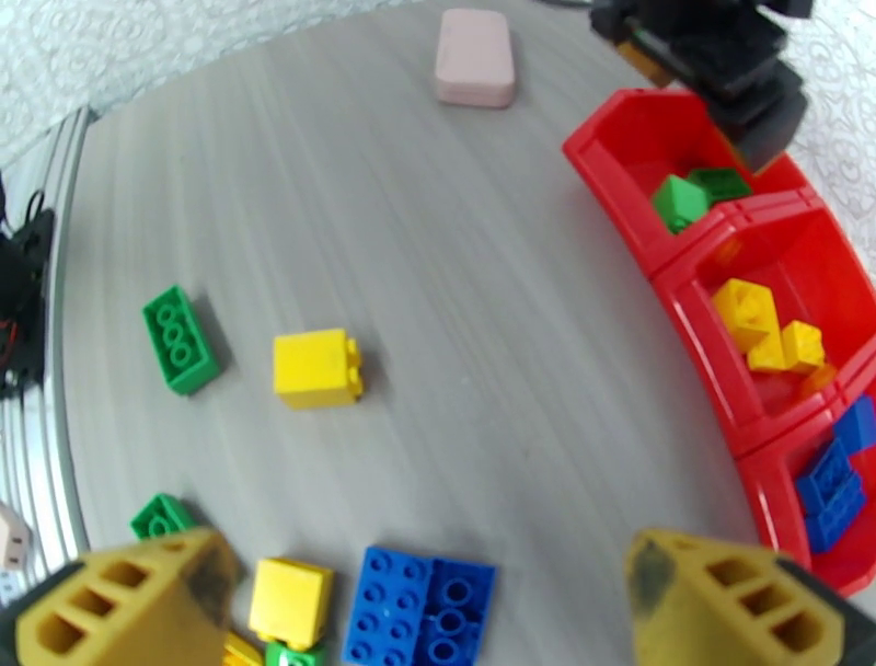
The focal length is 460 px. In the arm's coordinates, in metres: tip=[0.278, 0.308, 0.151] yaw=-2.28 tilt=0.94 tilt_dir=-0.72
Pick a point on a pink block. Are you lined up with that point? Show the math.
Pink block: pixel (473, 58)
Spot straight below the gripper: (437, 556)
Offset right in the picture ≈ 0.036 m
Offset up in the picture ≈ 0.382 m
Picture right, in the arm's axes = (cos(yaw), sin(yaw)) = (cos(-2.28), sin(-2.28)) = (-0.651, -0.759)
Picture up, in the arm's axes = (-sin(yaw), cos(yaw)) = (0.759, -0.651)
Move = offset right × picture right + offset up × picture up = 0.036 × (-0.651, -0.759) + 0.382 × (0.759, -0.651) = (0.267, -0.276) m
Target = tip + move = (0.278, 0.308) + (0.267, -0.276) = (0.545, 0.032) m
Length of the move = √(0.267² + (-0.276)²) = 0.384 m
Lined up (within 0.02 m)? 0.384 ≥ 0.02, so no
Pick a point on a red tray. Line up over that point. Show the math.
Red tray: pixel (592, 164)
Spot straight below the gripper: (437, 556)
Offset right in the picture ≈ 0.110 m
Offset up in the picture ≈ 0.237 m
Picture right, in the arm's axes = (cos(yaw), sin(yaw)) = (cos(-2.28), sin(-2.28)) = (-0.651, -0.759)
Picture up, in the arm's axes = (-sin(yaw), cos(yaw)) = (0.759, -0.651)
Move = offset right × picture right + offset up × picture up = 0.110 × (-0.651, -0.759) + 0.237 × (0.759, -0.651) = (0.108, -0.238) m
Target = tip + move = (0.278, 0.308) + (0.108, -0.238) = (0.386, 0.070) m
Length of the move = √(0.108² + (-0.238)²) = 0.261 m
Lined up already (within 0.02 m)? 0.261 ≥ 0.02, so no
